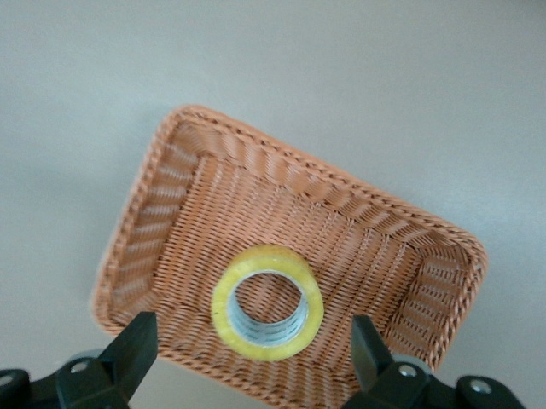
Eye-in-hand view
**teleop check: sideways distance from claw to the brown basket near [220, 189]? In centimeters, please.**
left by 5.2

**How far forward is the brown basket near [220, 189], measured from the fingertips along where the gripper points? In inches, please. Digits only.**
8.5

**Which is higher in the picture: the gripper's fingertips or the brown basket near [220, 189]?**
the brown basket near [220, 189]

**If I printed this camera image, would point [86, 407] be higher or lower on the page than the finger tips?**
lower

